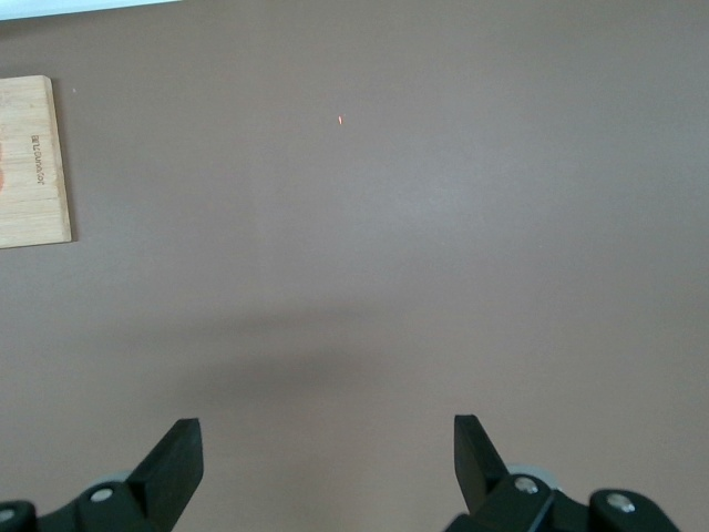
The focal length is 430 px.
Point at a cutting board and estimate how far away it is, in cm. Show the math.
Location: (33, 194)
Edge pixels: (35, 77), (35, 244)
Span in pixels = 244 − 77 = 167 px
Physical span ≈ 24.4 cm
Depth = focal length × physical span ÷ span in pixels = 430 × 24.4 ÷ 167 = 62.8 cm
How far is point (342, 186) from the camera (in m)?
0.62
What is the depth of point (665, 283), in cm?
61.8
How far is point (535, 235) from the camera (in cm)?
62.0
